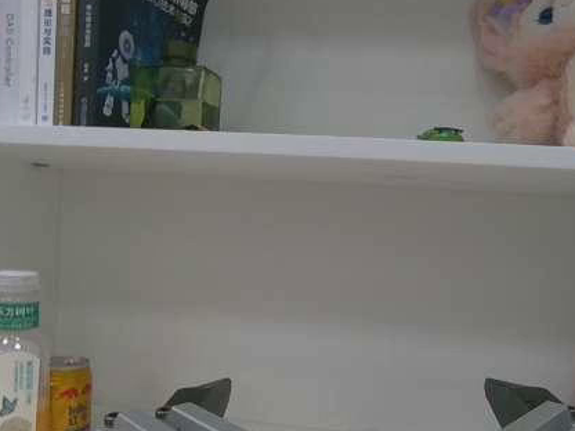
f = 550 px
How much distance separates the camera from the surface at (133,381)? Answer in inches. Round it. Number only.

30

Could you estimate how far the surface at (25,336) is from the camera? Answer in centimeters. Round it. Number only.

56

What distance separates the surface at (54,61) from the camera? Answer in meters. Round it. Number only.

0.59

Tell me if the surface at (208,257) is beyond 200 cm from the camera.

No

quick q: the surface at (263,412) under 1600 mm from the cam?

Yes

